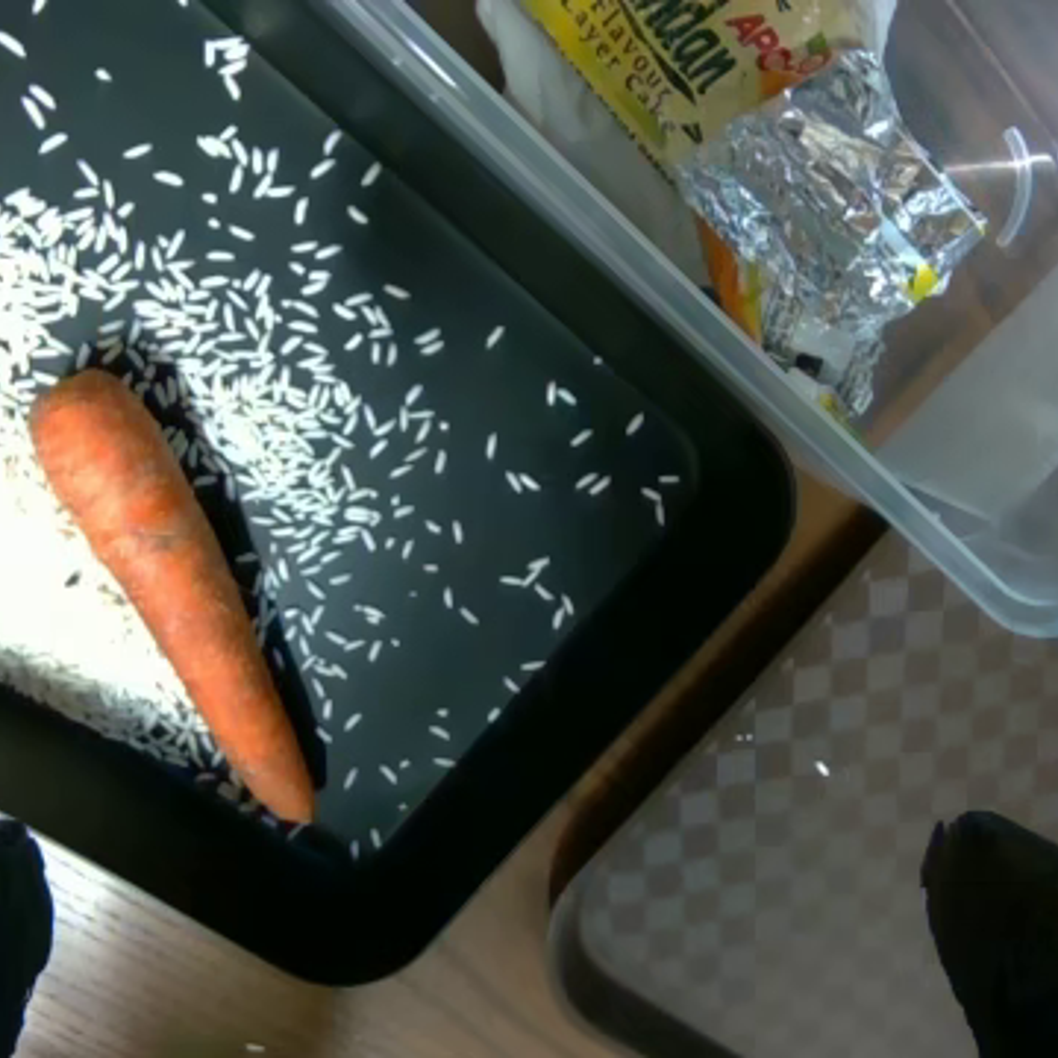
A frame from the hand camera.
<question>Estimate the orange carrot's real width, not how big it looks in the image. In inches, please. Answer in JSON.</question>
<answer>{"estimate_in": 0.9}</answer>
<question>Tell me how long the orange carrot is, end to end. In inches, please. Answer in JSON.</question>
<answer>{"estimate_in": 5.2}</answer>
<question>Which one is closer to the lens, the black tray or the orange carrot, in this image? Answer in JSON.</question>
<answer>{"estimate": "orange carrot"}</answer>
